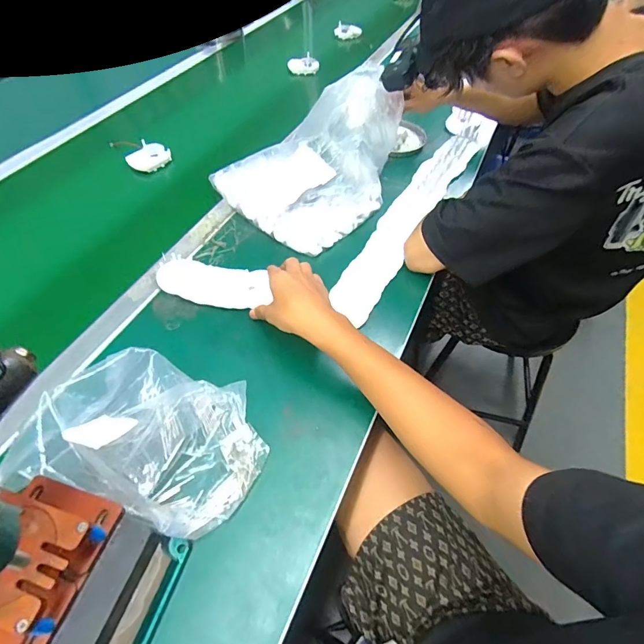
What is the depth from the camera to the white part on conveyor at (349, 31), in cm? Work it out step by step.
Edges: (333, 31), (362, 31)
True size across the line of sight ≈ 8.5 cm
Apparent size = 362 - 333 = 29 px
Focal length ≈ 400 px
Depth = focal length * true size / apparent size = 400 * 8.5 / 29 = 117.2 cm
